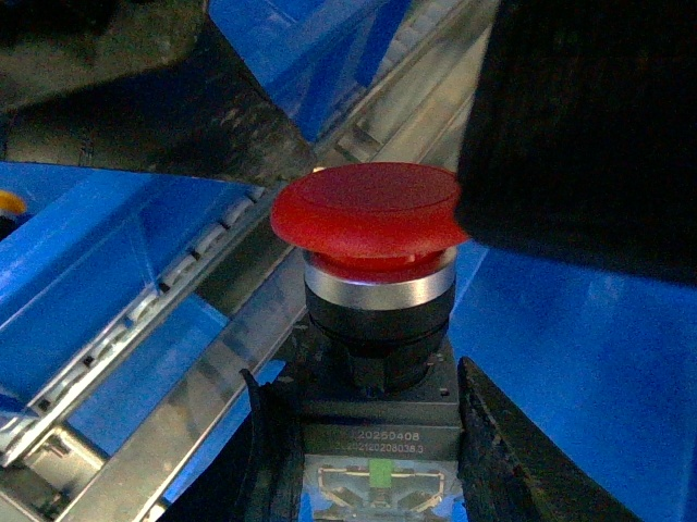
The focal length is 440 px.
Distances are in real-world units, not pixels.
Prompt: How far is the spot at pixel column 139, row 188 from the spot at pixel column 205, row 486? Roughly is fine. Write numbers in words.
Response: one hundred thirty-seven millimetres

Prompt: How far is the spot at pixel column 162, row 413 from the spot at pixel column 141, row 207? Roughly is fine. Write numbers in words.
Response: one hundred fifty-three millimetres

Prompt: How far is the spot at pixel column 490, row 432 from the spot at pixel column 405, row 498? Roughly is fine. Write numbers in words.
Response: twenty-eight millimetres

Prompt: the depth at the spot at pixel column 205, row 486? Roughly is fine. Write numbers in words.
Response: sixty-four millimetres

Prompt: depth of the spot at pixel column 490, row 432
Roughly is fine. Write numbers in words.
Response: seventy-four millimetres

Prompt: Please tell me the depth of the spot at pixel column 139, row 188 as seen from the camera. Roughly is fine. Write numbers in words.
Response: one hundred sixty-nine millimetres

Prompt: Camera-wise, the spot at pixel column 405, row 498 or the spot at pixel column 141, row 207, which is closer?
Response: the spot at pixel column 405, row 498

